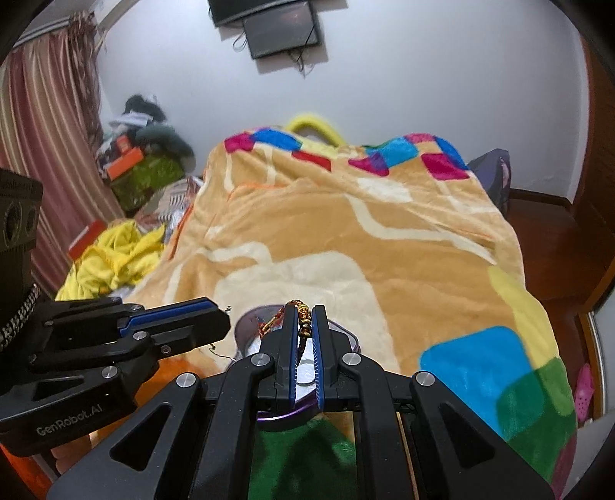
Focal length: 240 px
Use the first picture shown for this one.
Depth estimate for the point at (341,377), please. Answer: around 7.4 centimetres
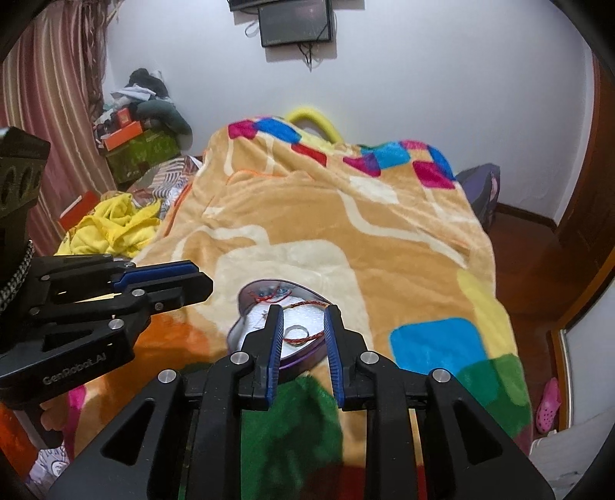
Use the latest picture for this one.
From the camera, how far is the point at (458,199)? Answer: around 49.3 centimetres
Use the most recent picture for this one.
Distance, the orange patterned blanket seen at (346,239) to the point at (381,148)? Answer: around 51.7 centimetres
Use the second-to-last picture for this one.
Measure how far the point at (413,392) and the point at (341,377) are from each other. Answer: around 2.6 centimetres
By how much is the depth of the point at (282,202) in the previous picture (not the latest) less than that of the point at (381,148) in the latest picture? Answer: 33.6 centimetres
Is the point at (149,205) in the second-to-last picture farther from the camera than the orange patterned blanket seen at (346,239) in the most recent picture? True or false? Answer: true
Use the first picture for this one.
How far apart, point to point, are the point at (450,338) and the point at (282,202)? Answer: around 26.4 centimetres
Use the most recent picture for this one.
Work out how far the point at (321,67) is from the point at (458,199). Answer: around 107.9 centimetres
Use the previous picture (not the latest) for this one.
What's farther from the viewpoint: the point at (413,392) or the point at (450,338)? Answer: the point at (450,338)
